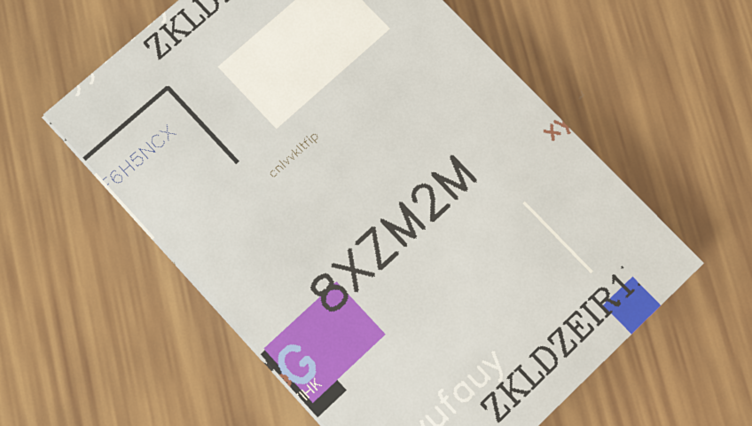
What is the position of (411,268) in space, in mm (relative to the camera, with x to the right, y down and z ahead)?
(11, 17, 329)

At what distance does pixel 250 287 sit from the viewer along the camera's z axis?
0.327m

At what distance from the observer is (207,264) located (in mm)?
328

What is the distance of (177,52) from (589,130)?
0.140 meters

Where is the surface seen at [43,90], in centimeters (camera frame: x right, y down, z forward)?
(-11.3, -4.2, 35.4)

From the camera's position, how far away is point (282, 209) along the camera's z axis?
0.332 m

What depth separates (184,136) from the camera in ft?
1.103

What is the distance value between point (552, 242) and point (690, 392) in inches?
2.64

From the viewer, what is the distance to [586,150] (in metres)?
0.337

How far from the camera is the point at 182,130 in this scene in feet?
1.104

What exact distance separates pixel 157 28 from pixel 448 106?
0.099 m

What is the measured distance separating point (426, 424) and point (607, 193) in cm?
9.3

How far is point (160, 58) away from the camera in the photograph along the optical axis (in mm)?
341

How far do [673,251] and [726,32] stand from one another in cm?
8.5

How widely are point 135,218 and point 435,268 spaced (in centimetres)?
9.7

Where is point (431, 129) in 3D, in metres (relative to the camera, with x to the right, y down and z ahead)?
(0.018, -0.027, 0.338)

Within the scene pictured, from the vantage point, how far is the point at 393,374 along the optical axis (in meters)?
0.323

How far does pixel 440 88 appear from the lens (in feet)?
1.117
